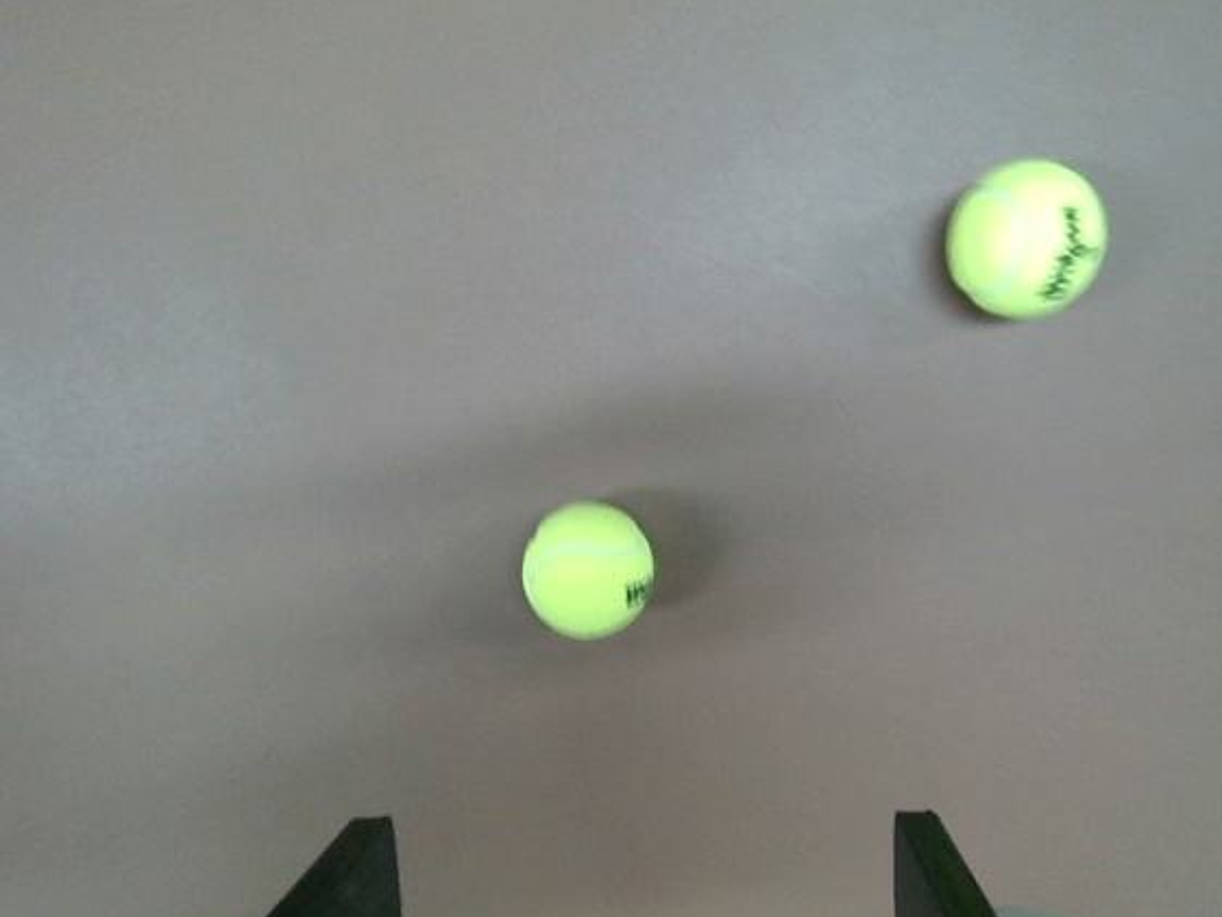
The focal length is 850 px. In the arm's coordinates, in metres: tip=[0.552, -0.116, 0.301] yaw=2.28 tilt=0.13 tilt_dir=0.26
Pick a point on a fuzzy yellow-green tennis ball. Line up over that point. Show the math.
Fuzzy yellow-green tennis ball: pixel (1029, 231)
Where the gripper would land: (708, 502)
Offset right in the image ≈ 0.146 m
Offset up in the image ≈ 0.133 m
Image right, in the arm's axes = (cos(yaw), sin(yaw)) = (cos(2.28), sin(2.28)) = (-0.651, 0.759)
Image up, in the arm's axes = (-sin(yaw), cos(yaw)) = (-0.759, -0.651)
Move = offset right × image right + offset up × image up = 0.146 × (-0.651, 0.759) + 0.133 × (-0.759, -0.651) = (-0.196, 0.024) m
Goal = tip + move = (0.552, -0.116) + (-0.196, 0.024) = (0.356, -0.092) m
Distance to move = √((-0.196)² + 0.024²) = 0.197 m
Lined up before moving (within 0.02 m)? 0.197 ≥ 0.02, so no
